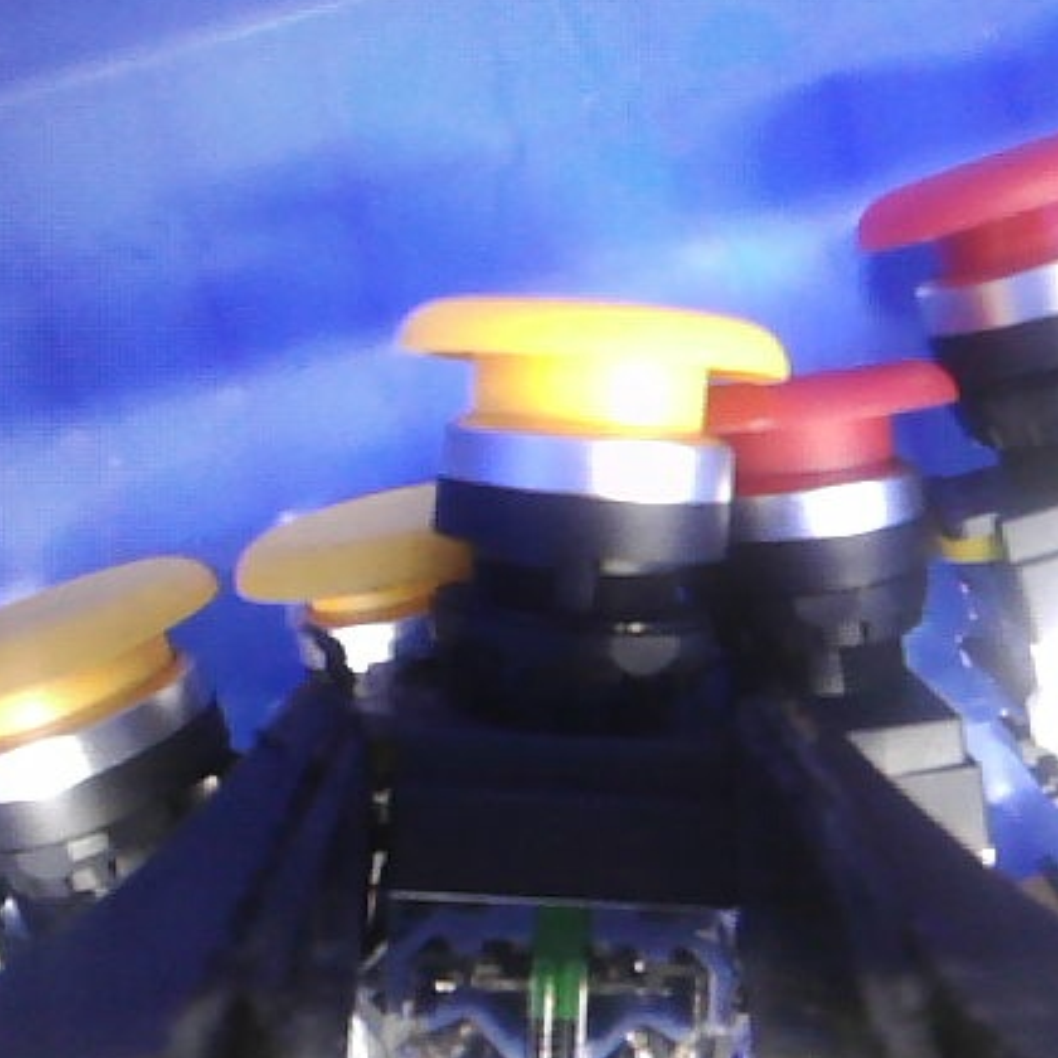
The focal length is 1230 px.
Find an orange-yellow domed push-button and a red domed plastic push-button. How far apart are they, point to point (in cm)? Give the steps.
Orange-yellow domed push-button: at (580, 369), depth ~ 11.2 cm
Red domed plastic push-button: at (1046, 200), depth ~ 13.1 cm
Gap in the image plane ~ 5.3 cm
Depth gap = 13.1 - 11.2 = 1.9 cm
Distance = sqrt(gap in the image plane**2 + depth gap**2) = sqrt(5.3**2 + 1.9**2) = 5.6 cm
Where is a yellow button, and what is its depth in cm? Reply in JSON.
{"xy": [364, 560], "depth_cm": 13.9}
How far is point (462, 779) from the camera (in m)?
0.107
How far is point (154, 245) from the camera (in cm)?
16.6
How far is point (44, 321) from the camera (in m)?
0.167
